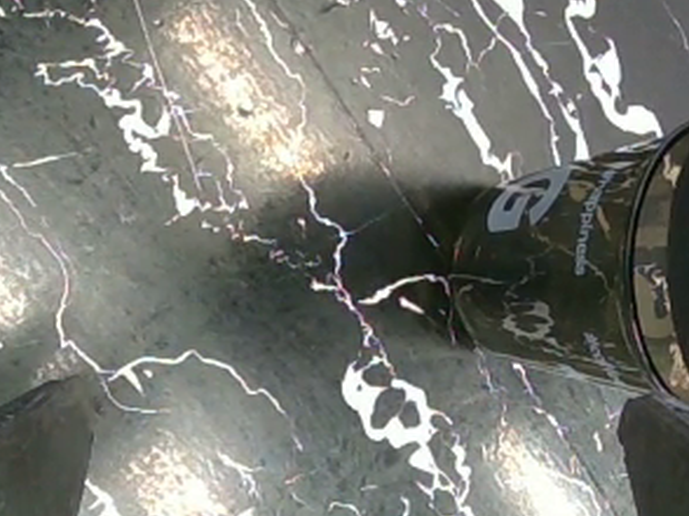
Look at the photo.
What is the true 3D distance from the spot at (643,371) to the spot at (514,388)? approx 10.3 cm
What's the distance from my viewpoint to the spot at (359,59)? It's roughly 30.6 cm from the lens.
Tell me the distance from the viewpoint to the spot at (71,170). Estimated at 25.1 cm.
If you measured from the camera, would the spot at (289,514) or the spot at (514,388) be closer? The closer one is the spot at (289,514).
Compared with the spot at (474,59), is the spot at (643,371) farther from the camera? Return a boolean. False
